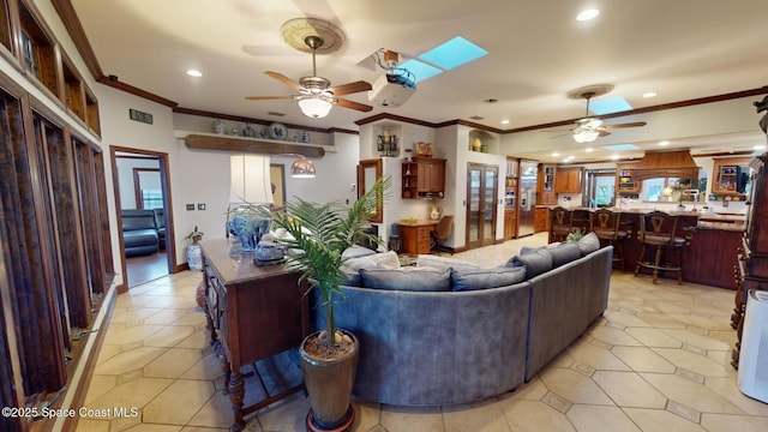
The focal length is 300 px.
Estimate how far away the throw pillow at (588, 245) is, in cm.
302.5
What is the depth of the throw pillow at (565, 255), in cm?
260.7
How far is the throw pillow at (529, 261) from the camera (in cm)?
228.5
